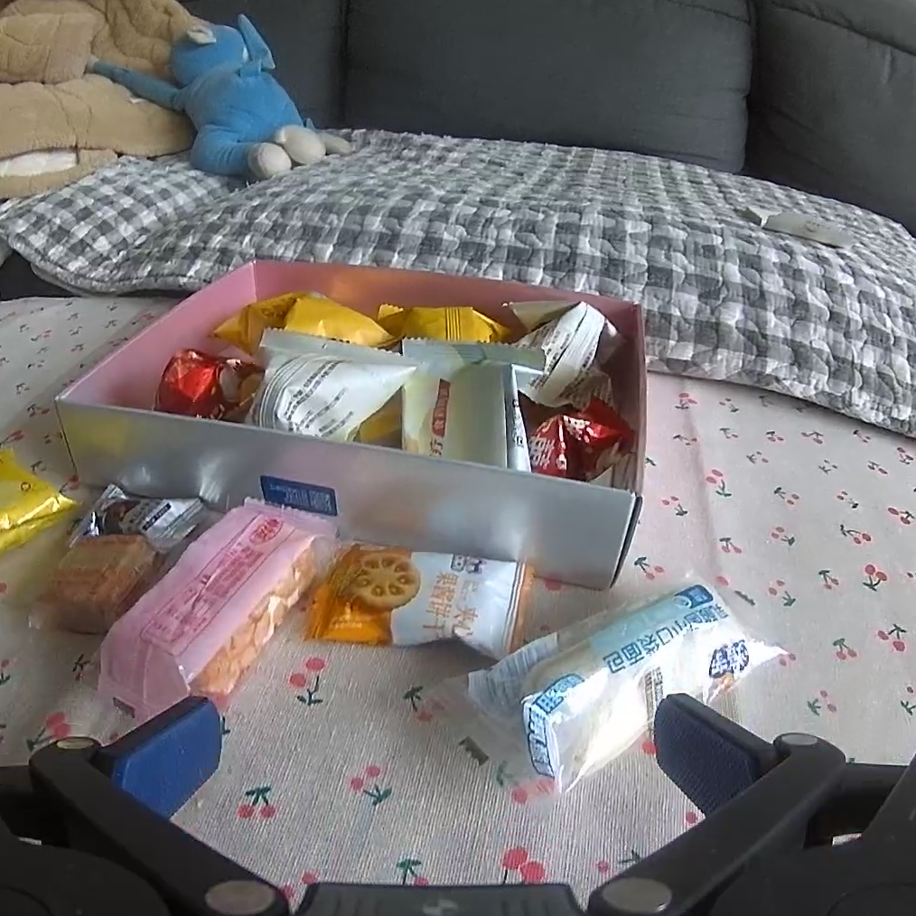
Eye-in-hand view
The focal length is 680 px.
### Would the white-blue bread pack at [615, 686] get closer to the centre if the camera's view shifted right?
Yes

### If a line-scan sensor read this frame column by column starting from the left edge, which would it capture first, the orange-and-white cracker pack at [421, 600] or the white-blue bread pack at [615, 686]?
The orange-and-white cracker pack

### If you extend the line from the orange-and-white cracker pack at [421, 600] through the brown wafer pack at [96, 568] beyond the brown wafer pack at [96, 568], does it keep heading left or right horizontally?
Left

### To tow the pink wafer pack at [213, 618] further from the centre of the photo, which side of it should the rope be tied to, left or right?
Left

